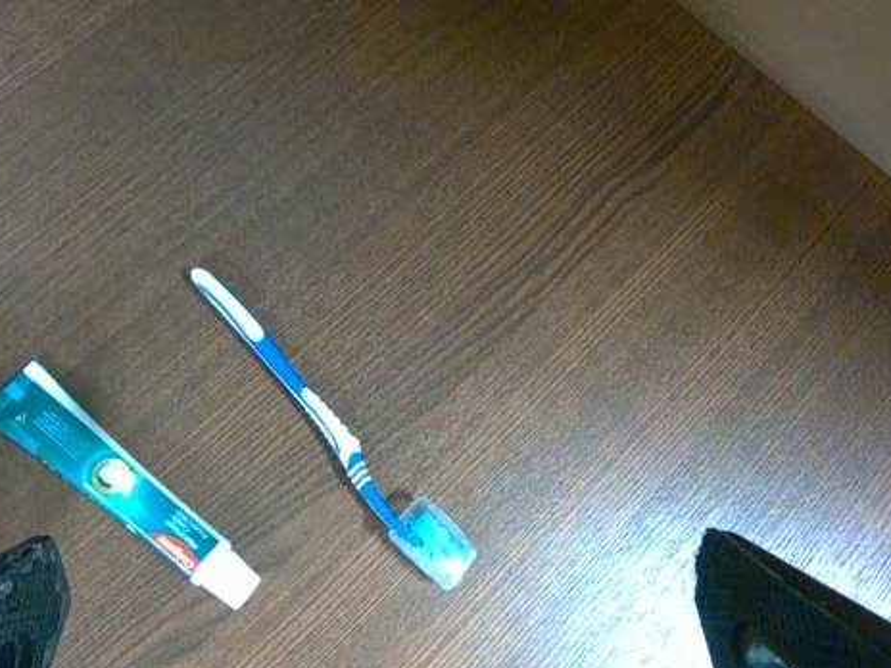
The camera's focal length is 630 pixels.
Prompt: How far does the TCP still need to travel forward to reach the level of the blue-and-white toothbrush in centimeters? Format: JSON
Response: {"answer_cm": 14.1}

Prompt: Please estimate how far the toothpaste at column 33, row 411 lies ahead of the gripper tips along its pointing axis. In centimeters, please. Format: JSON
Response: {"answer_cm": 16.8}

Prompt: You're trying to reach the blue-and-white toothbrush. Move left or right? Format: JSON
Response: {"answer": "right"}

